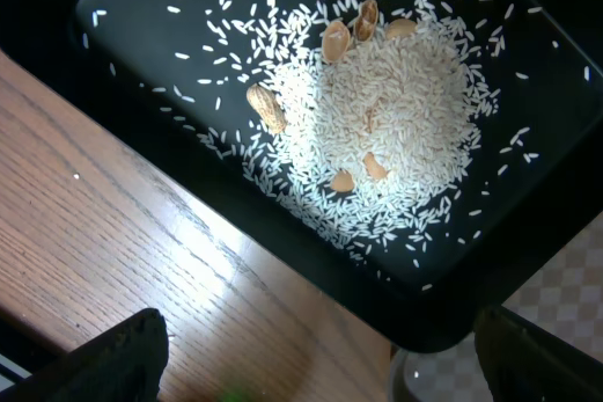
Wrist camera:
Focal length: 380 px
How far is the fingertip position from the black tray @ [600, 137]? Roughly is fine. Tell me briefly. Answer: Measured from the fingertips, the black tray @ [600, 137] is 20 centimeters away.
